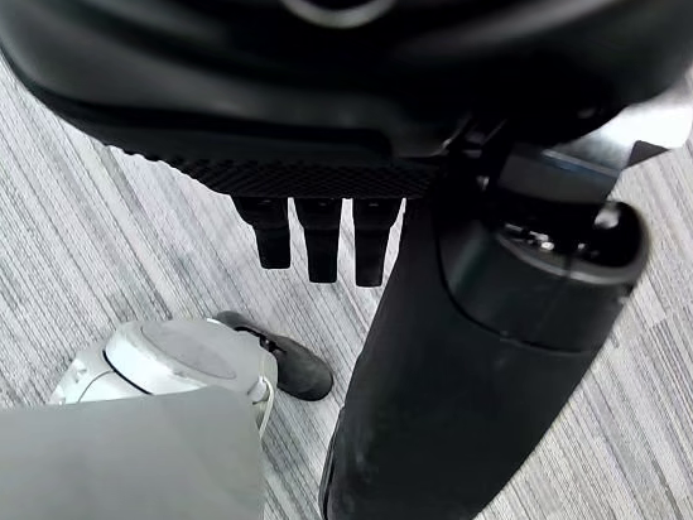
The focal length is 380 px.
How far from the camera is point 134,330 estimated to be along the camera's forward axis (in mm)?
217

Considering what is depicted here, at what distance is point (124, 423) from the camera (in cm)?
13.1

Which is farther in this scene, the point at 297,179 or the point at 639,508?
the point at 639,508

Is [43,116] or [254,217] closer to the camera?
[254,217]

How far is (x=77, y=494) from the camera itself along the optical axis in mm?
95

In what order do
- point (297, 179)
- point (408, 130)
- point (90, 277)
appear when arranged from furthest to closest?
point (90, 277) → point (297, 179) → point (408, 130)

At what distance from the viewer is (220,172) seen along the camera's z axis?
3.13 inches

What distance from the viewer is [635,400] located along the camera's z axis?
1.793 feet

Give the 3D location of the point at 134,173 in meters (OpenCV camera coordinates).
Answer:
(-0.272, -0.110, 0.498)

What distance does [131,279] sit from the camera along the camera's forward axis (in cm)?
49.2

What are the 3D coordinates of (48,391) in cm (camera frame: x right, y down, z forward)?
(-36.8, 16.4, 46.9)

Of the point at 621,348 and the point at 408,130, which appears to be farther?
the point at 621,348

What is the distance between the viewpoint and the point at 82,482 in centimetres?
9.9

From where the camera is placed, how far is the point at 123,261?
49.2 cm

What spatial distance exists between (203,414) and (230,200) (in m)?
0.381

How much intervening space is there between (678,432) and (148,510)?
2.446 feet

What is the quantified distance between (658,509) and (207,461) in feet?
2.383

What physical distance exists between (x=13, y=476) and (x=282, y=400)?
43.1 cm

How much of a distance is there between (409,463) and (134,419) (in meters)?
0.110

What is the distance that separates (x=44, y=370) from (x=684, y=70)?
24.19 inches

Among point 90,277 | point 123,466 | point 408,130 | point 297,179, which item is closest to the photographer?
point 408,130

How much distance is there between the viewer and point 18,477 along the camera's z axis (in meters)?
0.088

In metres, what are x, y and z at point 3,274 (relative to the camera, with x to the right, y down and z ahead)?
(-0.424, 0.018, 0.475)
